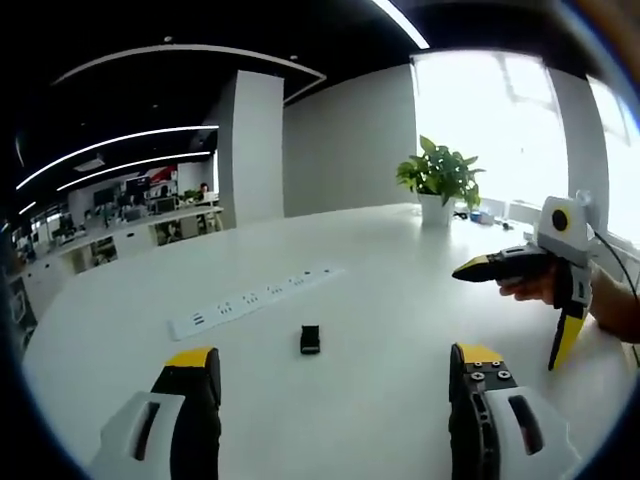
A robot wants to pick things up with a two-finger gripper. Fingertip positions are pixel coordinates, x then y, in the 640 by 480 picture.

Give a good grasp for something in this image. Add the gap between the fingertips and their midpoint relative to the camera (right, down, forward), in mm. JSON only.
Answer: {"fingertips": [[291, 340], [329, 339]], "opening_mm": 42, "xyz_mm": [-20, 97, 217]}

